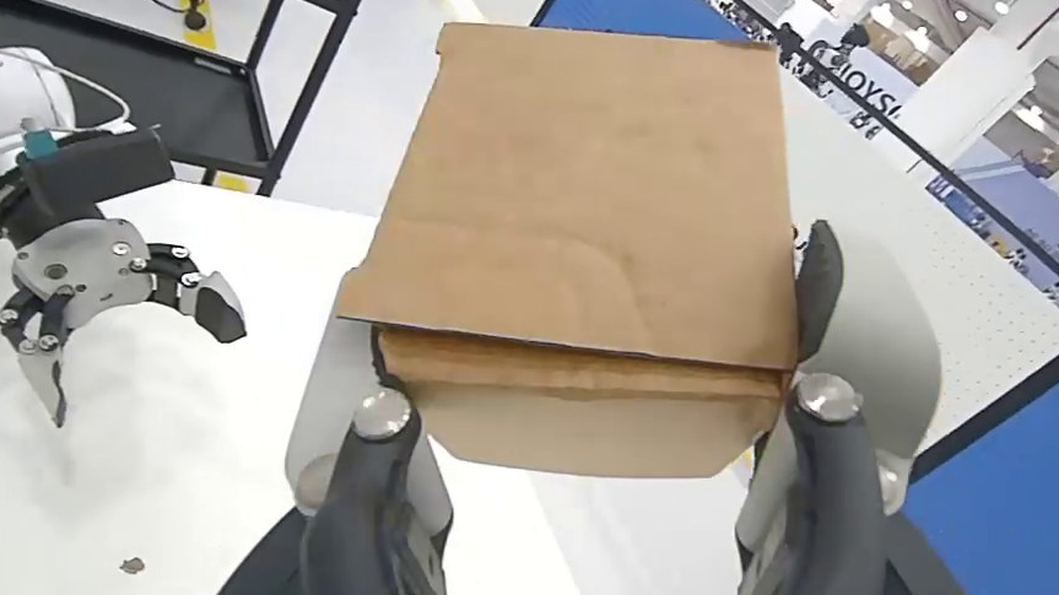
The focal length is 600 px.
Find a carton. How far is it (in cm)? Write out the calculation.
Pixel: (584, 196)
Endpoints: (373, 237), (793, 269)
Apparent span = √((793 − 373)² + (269 − 237)²) = 421 px
Actual span ≈ 7.4 cm
Distance = focal length × actual span ÷ apparent span = 600 × 7.4 ÷ 421 = 10.5 cm
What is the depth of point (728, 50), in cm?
13.1
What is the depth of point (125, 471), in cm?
42.8
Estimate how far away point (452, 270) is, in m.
0.10
